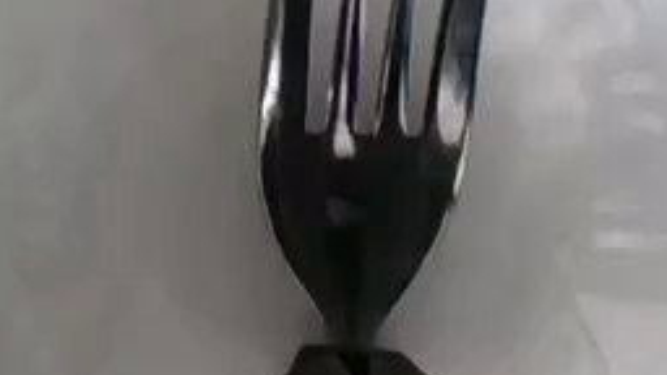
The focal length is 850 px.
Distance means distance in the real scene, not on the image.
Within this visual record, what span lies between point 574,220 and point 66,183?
0.055 meters

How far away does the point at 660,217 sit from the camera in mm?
95

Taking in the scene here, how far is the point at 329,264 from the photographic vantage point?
9.4 centimetres

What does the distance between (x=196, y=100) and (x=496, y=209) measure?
0.034 m

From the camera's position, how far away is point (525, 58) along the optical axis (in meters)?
0.089

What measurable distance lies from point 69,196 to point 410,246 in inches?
1.48

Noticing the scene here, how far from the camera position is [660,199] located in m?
0.094

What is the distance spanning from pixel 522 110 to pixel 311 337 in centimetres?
3.4

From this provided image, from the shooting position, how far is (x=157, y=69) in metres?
0.086

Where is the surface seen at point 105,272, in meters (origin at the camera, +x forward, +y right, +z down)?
(0.092, -0.026, 0.010)

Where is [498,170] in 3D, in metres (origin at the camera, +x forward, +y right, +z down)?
(0.092, 0.018, -0.002)

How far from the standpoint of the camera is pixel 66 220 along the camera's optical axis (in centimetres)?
9.0

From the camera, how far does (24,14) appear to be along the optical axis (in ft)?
0.275

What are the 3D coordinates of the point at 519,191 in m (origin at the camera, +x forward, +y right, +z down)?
(0.093, 0.020, 0.001)

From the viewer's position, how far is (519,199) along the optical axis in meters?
0.093

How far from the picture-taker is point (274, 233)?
0.094 metres

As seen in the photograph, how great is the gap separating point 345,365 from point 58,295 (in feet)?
0.110
